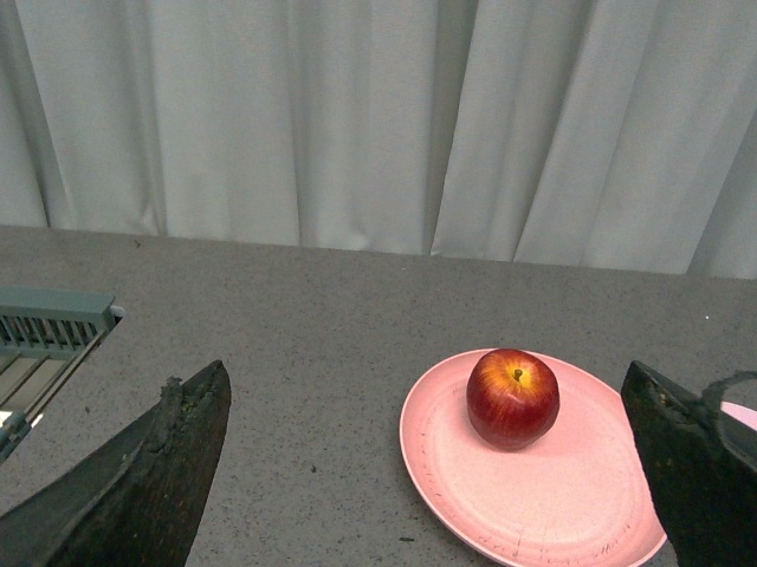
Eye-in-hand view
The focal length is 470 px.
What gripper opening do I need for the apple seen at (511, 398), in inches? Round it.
It measures about 3 in.

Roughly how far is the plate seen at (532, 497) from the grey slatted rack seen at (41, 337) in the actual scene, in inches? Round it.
Estimated: 23 in.

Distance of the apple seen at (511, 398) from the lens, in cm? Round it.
Depth: 38 cm.

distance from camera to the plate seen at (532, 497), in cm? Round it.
38 cm.

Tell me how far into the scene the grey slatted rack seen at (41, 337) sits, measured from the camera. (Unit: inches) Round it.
Roughly 23 in from the viewpoint.

